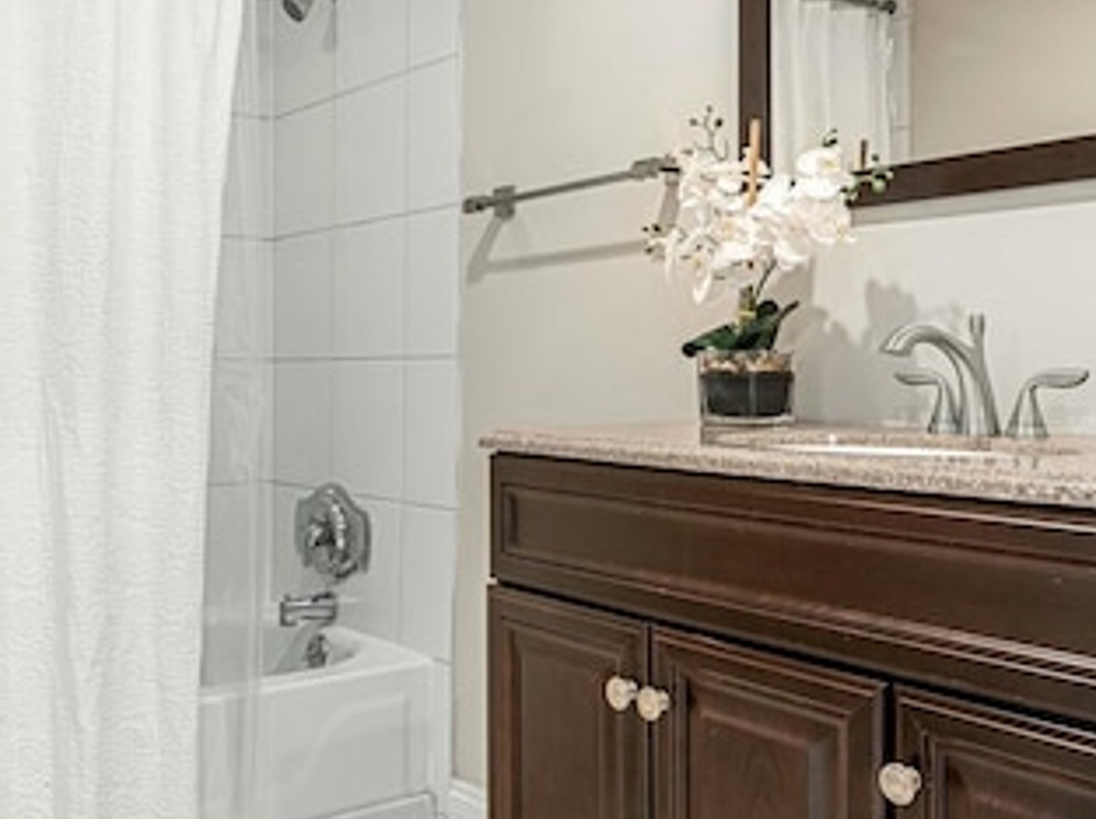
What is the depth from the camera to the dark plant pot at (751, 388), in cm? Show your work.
Edges: (697, 387), (794, 387)
Physical size parallel to the image plane ≈ 13.9 cm
Size in pixels = 794 − 697 = 97 px
Focal length ≈ 1220 px
Depth = focal length × physical size ÷ size in pixels = 1220 × 13.9 ÷ 97 = 174.8 cm
